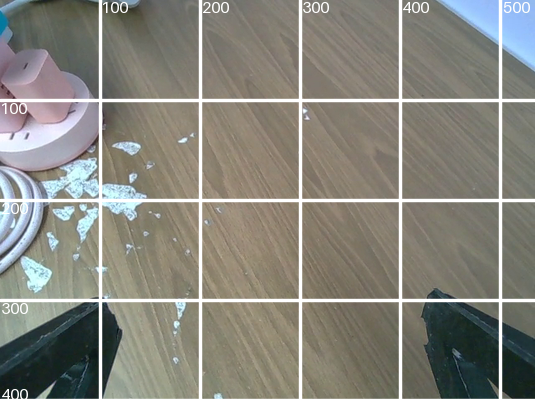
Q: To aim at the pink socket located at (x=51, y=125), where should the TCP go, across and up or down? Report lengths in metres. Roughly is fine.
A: Lining up the fingers on the pink socket located at (x=51, y=125) means moving them 0.19 meters to the left and 0.01 meters up.
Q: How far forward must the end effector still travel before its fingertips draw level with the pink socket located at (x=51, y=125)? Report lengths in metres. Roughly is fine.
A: Counting only the direction the gripper points, the pink socket located at (x=51, y=125) is ahead of the jaw tips by 0.21 meters.
